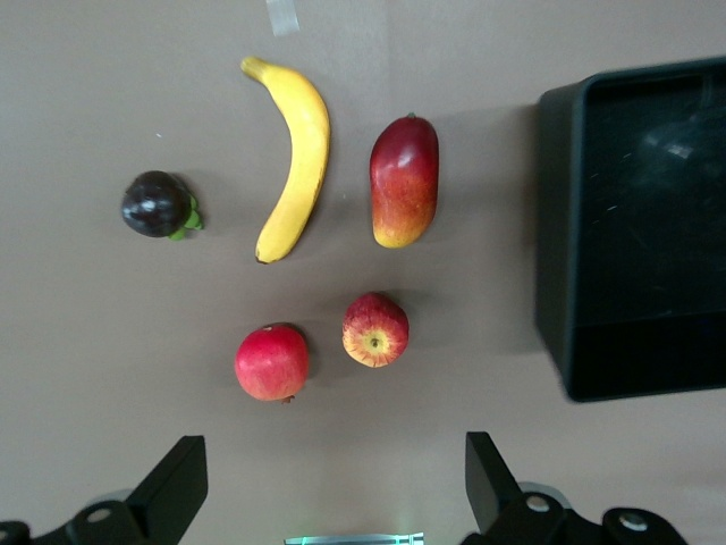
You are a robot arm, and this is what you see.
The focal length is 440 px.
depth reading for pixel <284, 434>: 55.0 centimeters
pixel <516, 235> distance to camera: 44.9 centimeters
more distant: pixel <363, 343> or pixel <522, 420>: pixel <522, 420>
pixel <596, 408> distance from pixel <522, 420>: 8.8 centimeters
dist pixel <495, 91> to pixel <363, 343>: 26.6 centimeters
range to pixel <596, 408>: 52.5 centimeters
